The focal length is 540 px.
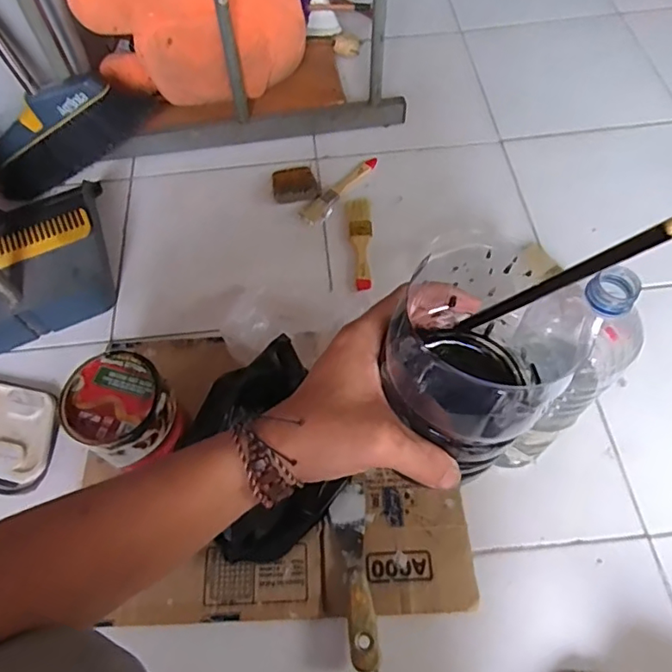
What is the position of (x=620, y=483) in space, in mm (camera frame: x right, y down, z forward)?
(310, 160, 608)

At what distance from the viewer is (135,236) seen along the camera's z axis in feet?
2.600

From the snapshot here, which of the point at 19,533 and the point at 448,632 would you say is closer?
the point at 19,533

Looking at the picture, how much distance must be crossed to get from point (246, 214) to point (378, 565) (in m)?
0.506

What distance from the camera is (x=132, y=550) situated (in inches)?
10.36

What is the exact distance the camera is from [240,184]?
82.1 cm

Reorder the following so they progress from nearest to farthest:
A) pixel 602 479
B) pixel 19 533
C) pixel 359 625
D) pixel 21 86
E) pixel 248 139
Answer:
pixel 19 533 < pixel 359 625 < pixel 602 479 < pixel 21 86 < pixel 248 139

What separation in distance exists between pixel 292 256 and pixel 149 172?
0.967 ft

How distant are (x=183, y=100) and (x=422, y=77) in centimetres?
42.3

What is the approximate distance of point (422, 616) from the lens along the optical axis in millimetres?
551

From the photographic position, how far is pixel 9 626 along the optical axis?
0.233m

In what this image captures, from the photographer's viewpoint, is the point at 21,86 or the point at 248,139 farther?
the point at 248,139

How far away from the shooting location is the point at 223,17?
706 mm

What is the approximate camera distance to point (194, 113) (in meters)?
0.846

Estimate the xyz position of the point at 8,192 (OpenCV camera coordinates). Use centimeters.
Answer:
(-53.0, -23.2, 85.4)

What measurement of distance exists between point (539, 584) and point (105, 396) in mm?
474

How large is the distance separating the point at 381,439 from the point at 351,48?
2.995 ft

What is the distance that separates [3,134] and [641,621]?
998mm

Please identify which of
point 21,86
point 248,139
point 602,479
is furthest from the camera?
point 248,139

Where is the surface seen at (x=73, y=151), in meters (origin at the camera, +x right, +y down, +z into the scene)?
(-0.398, -0.280, 0.802)

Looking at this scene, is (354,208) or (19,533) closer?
(19,533)

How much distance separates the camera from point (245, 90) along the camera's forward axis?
0.810m

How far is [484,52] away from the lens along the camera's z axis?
97.8cm
